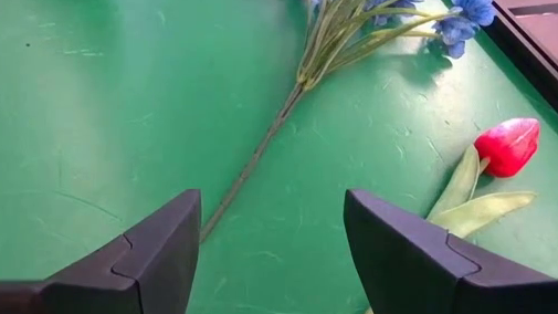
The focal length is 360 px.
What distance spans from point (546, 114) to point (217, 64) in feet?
0.87

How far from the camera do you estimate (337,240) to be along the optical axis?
0.21m

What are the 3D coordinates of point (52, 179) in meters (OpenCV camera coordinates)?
(-0.126, 0.013, 0.189)

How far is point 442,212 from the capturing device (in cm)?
22.1

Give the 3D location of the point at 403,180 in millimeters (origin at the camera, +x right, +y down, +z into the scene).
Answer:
(80, 15, 241)

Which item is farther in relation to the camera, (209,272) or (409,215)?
(209,272)

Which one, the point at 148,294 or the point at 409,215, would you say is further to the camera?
the point at 409,215

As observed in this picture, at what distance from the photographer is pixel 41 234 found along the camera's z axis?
0.572ft

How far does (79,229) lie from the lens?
0.591ft

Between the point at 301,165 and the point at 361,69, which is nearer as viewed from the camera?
the point at 301,165

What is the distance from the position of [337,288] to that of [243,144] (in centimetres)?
9.9

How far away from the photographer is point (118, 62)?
0.24 m

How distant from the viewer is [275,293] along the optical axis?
0.616ft

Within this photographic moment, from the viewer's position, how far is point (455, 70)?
30.8 cm

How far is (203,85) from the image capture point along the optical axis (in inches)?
9.60

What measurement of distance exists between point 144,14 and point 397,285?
0.865ft
